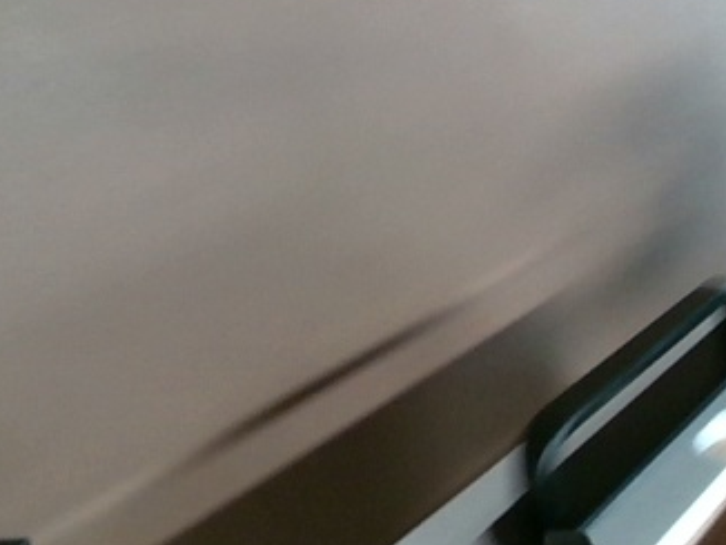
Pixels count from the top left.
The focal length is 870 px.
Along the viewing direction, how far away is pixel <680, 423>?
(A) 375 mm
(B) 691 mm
A

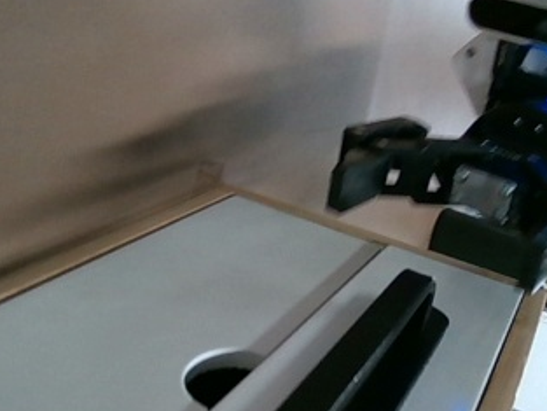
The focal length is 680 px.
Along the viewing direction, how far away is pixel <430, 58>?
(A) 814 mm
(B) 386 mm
A

